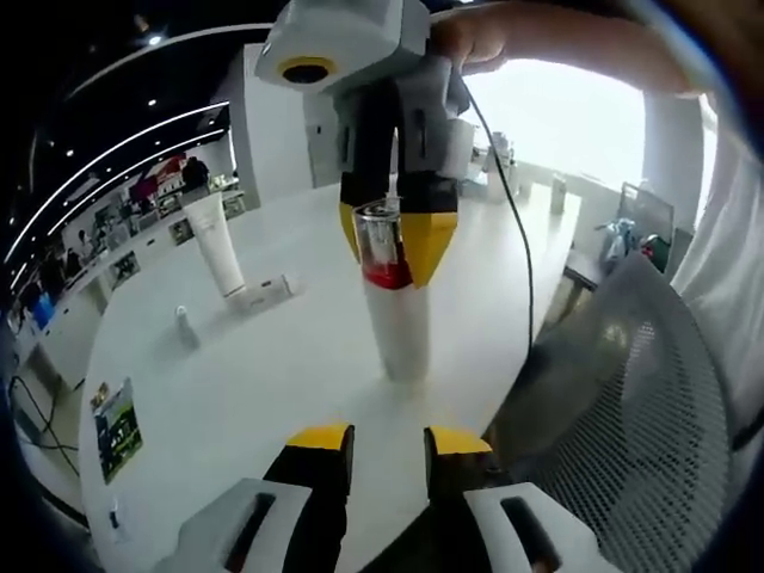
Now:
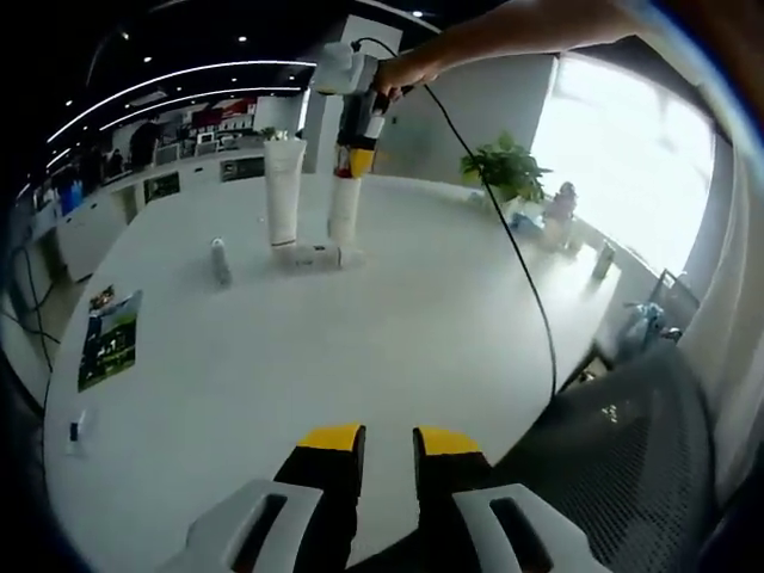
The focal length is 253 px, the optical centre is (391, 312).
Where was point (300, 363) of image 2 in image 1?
[273, 397]
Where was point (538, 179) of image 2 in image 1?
[471, 137]
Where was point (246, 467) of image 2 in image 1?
hidden
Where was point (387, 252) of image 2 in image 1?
[333, 263]
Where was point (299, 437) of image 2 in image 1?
hidden
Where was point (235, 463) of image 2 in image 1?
hidden
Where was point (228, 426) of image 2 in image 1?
[228, 472]
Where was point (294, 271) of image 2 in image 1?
[251, 313]
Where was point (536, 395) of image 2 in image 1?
[513, 354]
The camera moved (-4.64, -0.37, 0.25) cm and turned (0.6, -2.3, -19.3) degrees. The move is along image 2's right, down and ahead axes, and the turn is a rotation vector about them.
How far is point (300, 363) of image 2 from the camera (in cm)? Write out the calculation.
In image 1: (273, 397)
Lens distortion: too large to triangulate
Estimated depth ≈ 23.3 cm
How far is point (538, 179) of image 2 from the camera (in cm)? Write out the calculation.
In image 1: (471, 137)
Lens distortion: too large to triangulate
Estimated depth ≈ 81.0 cm
